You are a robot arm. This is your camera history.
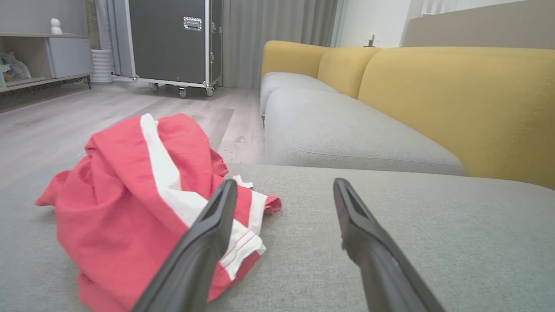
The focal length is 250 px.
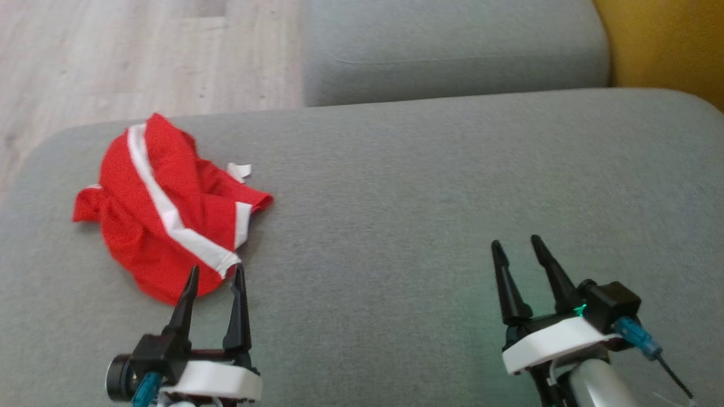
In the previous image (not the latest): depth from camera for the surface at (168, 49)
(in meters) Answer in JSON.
{"result_m": 2.32}
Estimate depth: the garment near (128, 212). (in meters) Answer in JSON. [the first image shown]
{"result_m": 0.19}
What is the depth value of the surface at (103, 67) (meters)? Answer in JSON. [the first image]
{"result_m": 2.65}
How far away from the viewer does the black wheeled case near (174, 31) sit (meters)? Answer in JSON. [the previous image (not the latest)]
{"result_m": 2.27}
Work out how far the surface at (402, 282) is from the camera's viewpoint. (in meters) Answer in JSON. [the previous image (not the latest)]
{"result_m": 0.06}
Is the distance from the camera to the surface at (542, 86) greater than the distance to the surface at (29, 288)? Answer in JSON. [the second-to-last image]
{"result": true}
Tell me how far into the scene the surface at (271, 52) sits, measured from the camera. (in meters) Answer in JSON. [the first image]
{"result_m": 2.65}
